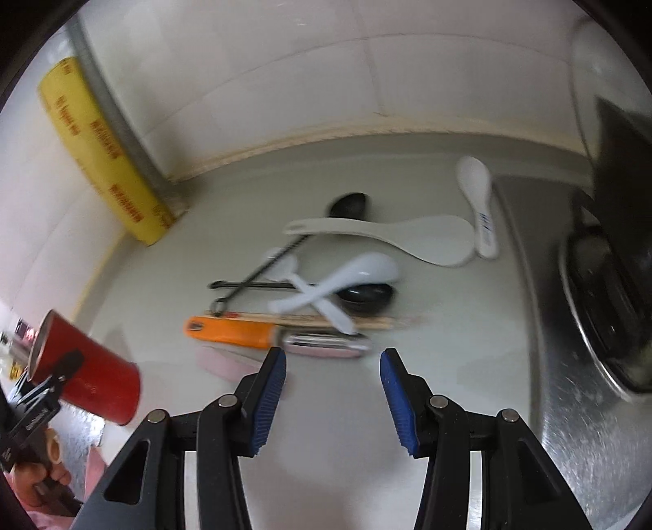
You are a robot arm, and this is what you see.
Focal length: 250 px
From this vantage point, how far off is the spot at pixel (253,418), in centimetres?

6.8 centimetres

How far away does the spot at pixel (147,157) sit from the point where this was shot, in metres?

0.316 metres

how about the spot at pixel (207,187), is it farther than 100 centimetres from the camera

No

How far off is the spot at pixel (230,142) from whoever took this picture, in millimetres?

378 millimetres

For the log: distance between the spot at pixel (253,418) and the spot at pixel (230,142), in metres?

0.461 metres

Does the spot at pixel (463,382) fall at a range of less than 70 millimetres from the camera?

No

